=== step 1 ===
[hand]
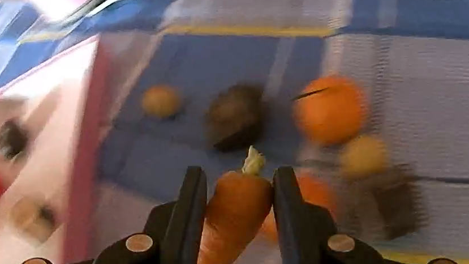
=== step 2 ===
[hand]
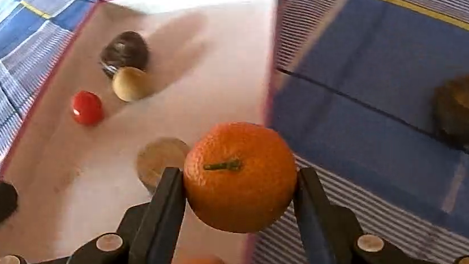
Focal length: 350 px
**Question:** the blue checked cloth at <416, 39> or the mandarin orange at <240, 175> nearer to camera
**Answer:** the mandarin orange

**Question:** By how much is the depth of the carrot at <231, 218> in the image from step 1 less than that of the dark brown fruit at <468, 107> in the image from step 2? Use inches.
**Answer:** 2.4 inches

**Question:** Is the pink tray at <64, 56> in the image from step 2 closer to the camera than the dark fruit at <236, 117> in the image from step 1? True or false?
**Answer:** false

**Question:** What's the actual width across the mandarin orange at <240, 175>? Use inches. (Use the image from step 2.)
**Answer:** 1.4 inches

